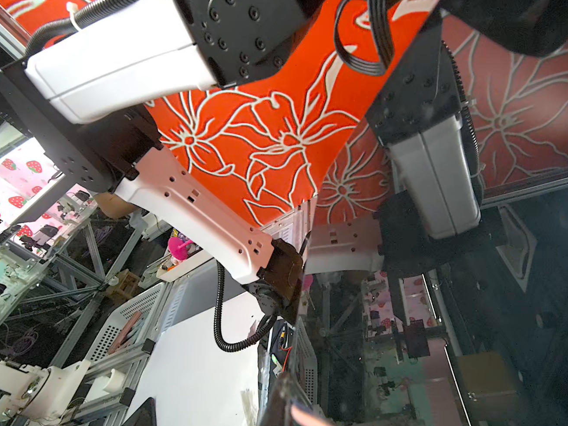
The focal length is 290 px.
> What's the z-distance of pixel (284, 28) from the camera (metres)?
Somewhere near 0.177m.
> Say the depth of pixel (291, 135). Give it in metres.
Looks like 0.661m.
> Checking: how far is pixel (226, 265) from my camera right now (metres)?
Approximately 0.397m.
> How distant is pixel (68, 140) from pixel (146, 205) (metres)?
The distance is about 0.091m.
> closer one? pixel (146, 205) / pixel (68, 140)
That would be pixel (68, 140).
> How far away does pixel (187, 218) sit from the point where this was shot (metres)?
I'd say 0.356m.
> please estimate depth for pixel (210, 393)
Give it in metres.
Approximately 0.530m.
